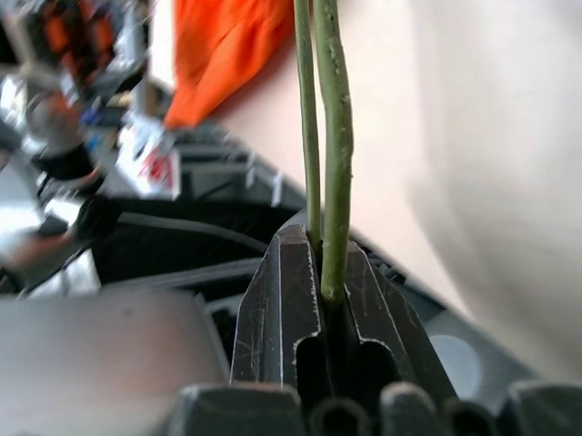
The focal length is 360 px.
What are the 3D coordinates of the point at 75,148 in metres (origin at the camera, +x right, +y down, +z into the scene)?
(-0.224, -0.072, 0.378)

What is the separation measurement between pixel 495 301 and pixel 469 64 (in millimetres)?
68

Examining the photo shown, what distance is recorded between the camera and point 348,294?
6.5cm

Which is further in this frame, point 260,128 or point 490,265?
point 260,128

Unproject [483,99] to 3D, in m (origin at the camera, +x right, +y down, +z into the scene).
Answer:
(0.055, -0.033, 0.100)

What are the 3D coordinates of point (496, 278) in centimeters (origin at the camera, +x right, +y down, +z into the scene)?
(5.9, 1.8, 10.1)

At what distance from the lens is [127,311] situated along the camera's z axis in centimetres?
29.6

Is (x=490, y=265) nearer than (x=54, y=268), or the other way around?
(x=490, y=265)

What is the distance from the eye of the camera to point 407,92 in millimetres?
124

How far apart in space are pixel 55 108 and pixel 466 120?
35.4cm

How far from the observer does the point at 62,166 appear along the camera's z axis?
1.245 ft

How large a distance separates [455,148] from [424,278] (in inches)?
1.78

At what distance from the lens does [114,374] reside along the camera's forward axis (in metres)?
0.240

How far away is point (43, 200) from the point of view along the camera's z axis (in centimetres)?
40.2

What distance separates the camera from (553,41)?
84 millimetres

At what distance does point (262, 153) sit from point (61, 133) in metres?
0.243

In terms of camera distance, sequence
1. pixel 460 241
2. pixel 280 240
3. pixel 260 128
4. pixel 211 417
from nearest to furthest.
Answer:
pixel 211 417 → pixel 280 240 → pixel 460 241 → pixel 260 128

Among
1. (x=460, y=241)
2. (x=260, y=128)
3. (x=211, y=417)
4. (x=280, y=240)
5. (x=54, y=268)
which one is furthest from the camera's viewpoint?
(x=54, y=268)

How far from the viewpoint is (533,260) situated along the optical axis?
3.61 inches

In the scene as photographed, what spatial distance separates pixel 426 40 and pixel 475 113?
3.2 cm

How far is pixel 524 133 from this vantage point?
0.299 feet

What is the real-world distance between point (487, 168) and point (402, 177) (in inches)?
1.29
